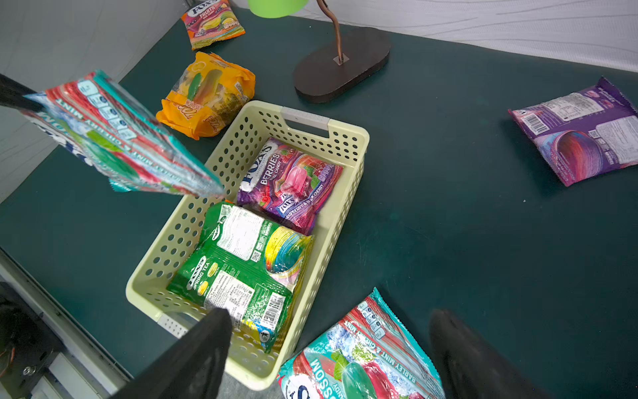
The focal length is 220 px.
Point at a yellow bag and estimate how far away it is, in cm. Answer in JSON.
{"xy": [213, 89], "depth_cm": 43.4}
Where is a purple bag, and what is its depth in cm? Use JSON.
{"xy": [581, 128], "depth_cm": 33.2}
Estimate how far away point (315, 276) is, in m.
0.255
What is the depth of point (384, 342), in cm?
26.0
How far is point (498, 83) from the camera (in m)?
0.418
